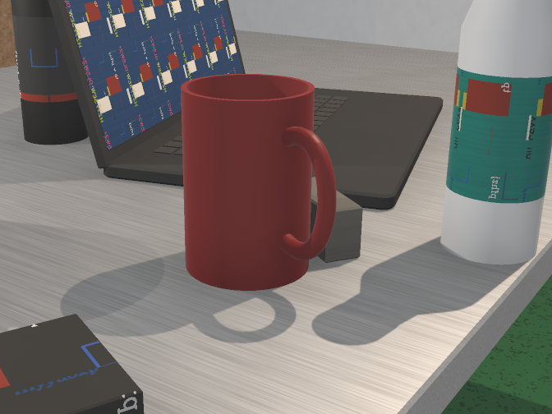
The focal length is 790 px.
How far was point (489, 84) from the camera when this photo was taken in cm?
45.1

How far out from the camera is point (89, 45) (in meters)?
0.622

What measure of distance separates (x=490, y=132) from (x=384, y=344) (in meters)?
0.148

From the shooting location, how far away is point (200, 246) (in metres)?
0.446

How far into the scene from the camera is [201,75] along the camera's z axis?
816mm

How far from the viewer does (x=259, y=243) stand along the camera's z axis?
1.429 feet

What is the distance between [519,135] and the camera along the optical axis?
45.6cm

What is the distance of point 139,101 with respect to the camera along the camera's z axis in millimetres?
687

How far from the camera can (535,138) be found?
0.459 m

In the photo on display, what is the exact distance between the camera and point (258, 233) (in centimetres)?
43.3

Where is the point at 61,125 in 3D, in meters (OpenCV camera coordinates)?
(-0.197, -0.075, 0.714)

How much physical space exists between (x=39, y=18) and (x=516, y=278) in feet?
1.497

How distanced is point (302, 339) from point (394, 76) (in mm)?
708

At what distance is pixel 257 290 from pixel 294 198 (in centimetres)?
5.7

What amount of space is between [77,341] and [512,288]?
25.5 centimetres

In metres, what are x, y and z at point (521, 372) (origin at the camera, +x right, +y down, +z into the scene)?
(0.489, 0.330, 1.579)

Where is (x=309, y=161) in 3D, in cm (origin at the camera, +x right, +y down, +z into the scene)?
(1.9, -2.6, 44.3)
